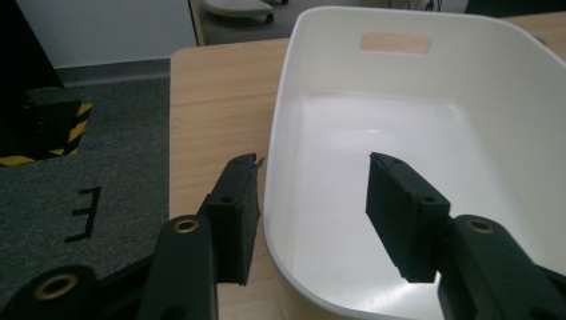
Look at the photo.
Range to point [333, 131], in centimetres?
Depth: 29.9 centimetres.
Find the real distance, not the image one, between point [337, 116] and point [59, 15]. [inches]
approx 55.9 inches
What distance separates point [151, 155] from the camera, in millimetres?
The depth is 1087 millimetres.
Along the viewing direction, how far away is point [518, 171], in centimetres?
Estimated at 24.6 centimetres.
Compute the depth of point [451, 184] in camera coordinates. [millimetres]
It's 255 millimetres away.
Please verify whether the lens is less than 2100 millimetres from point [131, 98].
yes
